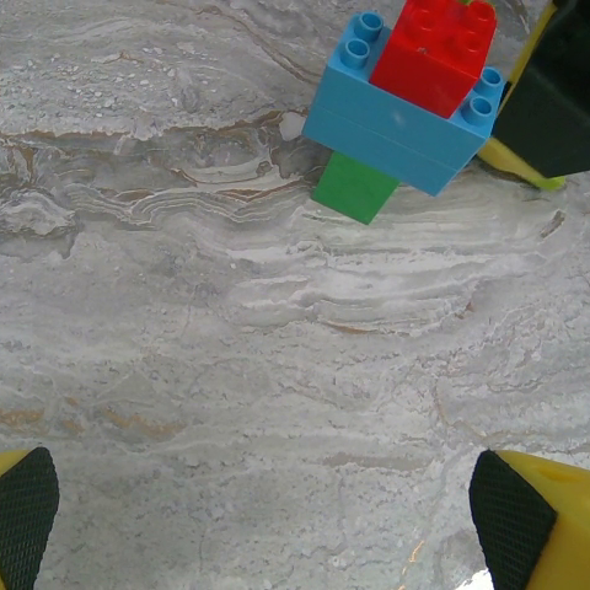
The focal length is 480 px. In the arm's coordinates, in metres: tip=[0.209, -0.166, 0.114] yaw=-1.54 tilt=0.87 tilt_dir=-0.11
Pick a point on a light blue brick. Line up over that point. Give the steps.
Light blue brick: at (428, 175)
Spot straight below the gripper: (218, 491)
Error right in the picture: about 0.075 m
Error up in the picture: about 0.115 m
Picture right, in the arm's axes = (cos(yaw), sin(yaw)) = (cos(-1.54), sin(-1.54)) = (0.031, -1.000)
Picture up, in the arm's axes = (-sin(yaw), cos(yaw)) = (1.000, 0.031)
Move = error right * picture right + error up * picture up = 0.075 * (0.031, -1.000) + 0.115 * (1.000, 0.031) = (0.117, -0.071) m
New position = tip + move = (0.209, -0.166) + (0.117, -0.071) = (0.326, -0.237) m
Distance to move = sqrt(0.117^2 + (-0.071)^2) = 0.137 m
Lined up already (within 0.02 m)? 0.137 >= 0.02, so no
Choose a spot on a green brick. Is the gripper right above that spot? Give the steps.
Green brick: at (352, 187)
Spot straight below the gripper: (218, 491)
Error right in the picture: about 0.055 m
Error up in the picture: about 0.128 m
Picture right, in the arm's axes = (cos(yaw), sin(yaw)) = (cos(-1.54), sin(-1.54)) = (0.031, -1.000)
Picture up, in the arm's axes = (-sin(yaw), cos(yaw)) = (1.000, 0.031)
Move = error right * picture right + error up * picture up = 0.055 * (0.031, -1.000) + 0.128 * (1.000, 0.031) = (0.130, -0.051) m
New position = tip + move = (0.209, -0.166) + (0.130, -0.051) = (0.339, -0.217) m
Distance to move = sqrt(0.130^2 + (-0.051)^2) = 0.140 m
Lined up (within 0.02 m)? 0.140 >= 0.02, so no
